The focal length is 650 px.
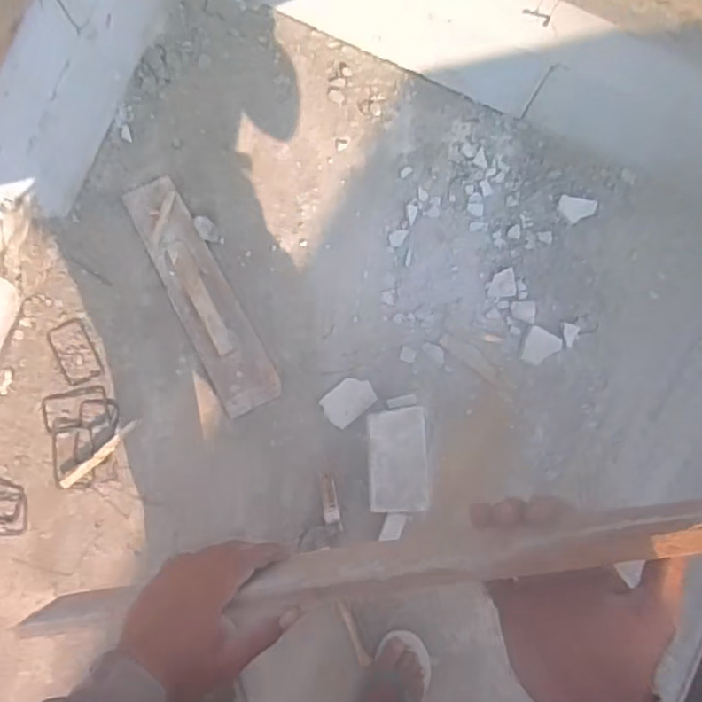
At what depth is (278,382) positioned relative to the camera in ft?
4.270

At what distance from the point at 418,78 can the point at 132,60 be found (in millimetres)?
572

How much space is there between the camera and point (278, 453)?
4.153ft

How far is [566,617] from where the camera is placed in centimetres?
42.1

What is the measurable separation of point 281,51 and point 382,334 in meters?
0.618

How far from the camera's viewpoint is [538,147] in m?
1.369

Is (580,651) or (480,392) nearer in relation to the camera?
(580,651)

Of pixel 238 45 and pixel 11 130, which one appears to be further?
pixel 238 45

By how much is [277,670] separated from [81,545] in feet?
1.462

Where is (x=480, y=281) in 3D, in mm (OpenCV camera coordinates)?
(269, -142, 1338)

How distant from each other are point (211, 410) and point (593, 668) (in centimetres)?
99.9

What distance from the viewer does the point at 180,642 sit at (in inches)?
18.82

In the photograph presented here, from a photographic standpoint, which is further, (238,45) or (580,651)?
(238,45)

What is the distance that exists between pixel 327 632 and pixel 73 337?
763 millimetres

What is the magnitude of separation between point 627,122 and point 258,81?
0.731 metres

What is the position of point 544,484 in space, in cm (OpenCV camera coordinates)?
(39.1, 27.0, 127.3)

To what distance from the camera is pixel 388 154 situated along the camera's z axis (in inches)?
53.30

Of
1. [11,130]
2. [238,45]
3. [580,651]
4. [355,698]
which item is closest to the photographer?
[580,651]

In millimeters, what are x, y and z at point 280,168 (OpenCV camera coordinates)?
(-142, -369, 1360)

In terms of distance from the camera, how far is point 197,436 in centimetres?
128.9

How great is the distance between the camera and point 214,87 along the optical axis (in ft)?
4.496

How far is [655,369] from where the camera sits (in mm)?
1315

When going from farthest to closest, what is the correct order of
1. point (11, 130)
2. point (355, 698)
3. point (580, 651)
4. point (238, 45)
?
point (238, 45) > point (355, 698) > point (11, 130) > point (580, 651)
